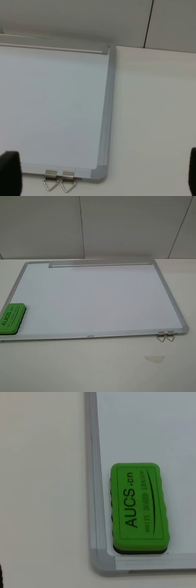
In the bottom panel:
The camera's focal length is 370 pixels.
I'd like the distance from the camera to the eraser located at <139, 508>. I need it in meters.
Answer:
It's roughly 0.366 metres from the lens.
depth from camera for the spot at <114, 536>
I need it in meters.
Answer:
I'd say 0.353 metres.
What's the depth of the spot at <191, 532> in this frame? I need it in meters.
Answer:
The spot at <191, 532> sits about 0.382 metres away.
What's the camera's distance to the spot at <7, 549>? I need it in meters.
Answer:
Roughly 0.366 metres from the viewpoint.
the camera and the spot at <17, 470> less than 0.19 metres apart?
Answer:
No.
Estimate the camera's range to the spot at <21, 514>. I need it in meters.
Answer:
It's roughly 0.389 metres from the lens.
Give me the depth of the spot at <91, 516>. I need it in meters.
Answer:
It's roughly 0.387 metres from the lens.
